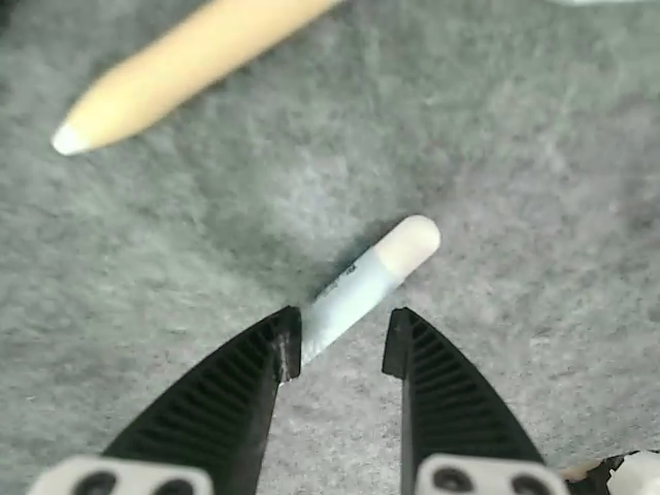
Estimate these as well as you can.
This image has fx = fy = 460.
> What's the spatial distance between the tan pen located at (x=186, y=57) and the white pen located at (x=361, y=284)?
roughly 6.4 cm
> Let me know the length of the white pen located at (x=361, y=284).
roughly 4.6 cm
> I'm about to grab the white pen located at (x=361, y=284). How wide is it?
roughly 1.2 cm
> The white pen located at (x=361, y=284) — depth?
roughly 11.7 cm
